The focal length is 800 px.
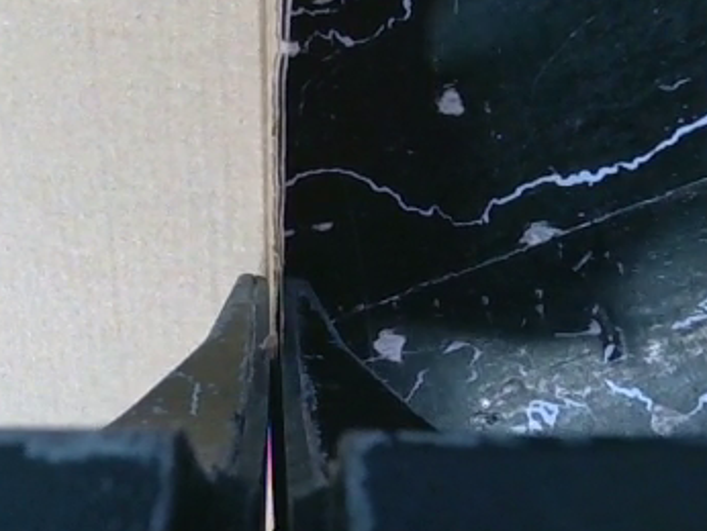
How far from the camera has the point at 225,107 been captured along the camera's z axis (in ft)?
0.470

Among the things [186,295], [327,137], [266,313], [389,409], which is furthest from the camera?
[186,295]

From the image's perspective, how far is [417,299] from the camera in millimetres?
150

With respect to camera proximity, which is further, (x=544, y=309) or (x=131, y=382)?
(x=131, y=382)

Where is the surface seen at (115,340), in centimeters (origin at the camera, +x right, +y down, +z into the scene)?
(-5.2, 1.6, 17.3)

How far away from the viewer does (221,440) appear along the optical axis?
7.7 cm

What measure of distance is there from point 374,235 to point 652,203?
4.7 cm

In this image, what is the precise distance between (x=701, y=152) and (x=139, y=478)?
0.114 meters

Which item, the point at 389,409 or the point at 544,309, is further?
the point at 544,309

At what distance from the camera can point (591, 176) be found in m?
0.132

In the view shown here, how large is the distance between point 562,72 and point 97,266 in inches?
3.96

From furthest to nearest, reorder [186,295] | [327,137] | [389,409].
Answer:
[186,295], [327,137], [389,409]

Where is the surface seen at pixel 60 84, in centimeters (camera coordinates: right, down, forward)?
(-5.8, -3.5, 15.1)

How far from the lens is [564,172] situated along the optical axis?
0.133 m

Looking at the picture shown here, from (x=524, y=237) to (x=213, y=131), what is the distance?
59 millimetres

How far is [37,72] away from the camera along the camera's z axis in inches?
5.94

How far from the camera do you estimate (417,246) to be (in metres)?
0.146

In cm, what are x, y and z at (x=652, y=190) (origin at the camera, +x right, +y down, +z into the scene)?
(4.7, -1.2, 13.0)

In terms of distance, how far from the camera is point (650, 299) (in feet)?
0.452

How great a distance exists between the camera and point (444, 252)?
0.475 feet

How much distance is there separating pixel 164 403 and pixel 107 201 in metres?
0.082

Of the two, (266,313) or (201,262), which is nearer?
(266,313)

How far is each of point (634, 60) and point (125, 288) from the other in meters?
0.107
